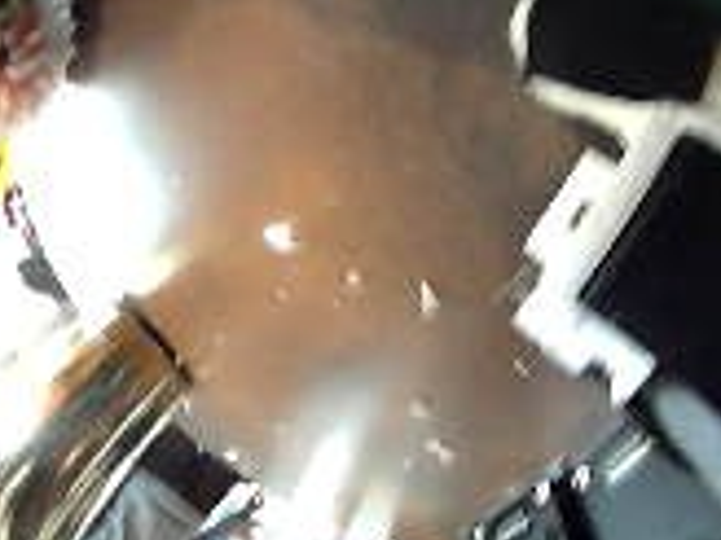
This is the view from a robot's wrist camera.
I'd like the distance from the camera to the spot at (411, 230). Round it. It's about 7 cm away.
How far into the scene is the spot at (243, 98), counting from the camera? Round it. Close to 8 cm.
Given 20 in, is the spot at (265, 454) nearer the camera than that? Yes
